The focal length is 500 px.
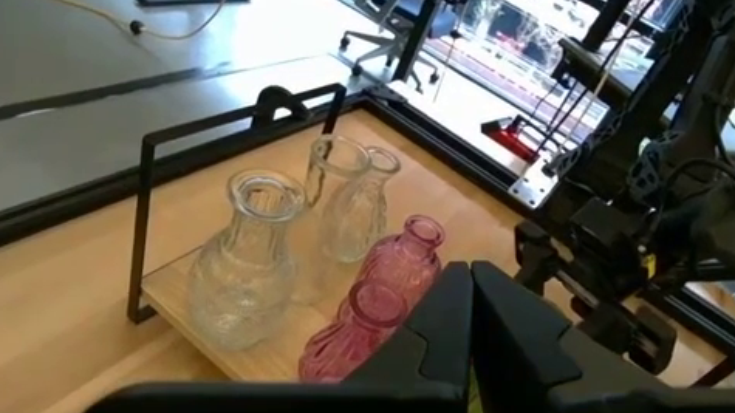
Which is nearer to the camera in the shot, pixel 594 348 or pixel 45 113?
pixel 594 348

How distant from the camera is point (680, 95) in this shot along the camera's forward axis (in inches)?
22.80

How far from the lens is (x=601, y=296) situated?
441mm

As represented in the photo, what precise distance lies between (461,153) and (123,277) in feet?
1.771

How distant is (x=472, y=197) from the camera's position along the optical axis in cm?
74.8

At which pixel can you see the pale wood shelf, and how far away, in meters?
(174, 316), 0.392 meters

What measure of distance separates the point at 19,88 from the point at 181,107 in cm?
54.6

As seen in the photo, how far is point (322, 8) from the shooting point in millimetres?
3579

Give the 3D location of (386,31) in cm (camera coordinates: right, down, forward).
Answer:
(13.0, -116.9, 332.2)

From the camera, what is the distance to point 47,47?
218.9 cm

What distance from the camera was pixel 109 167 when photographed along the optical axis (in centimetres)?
177.8

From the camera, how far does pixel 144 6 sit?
2.750 m

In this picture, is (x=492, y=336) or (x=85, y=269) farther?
(x=85, y=269)

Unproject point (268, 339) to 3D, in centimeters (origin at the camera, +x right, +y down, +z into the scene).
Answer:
(-7.6, 10.3, 40.2)

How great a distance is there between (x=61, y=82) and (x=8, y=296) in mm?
1947

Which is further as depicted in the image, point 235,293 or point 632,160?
point 632,160

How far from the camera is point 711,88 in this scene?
47.7 cm

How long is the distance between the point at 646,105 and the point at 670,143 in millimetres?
137
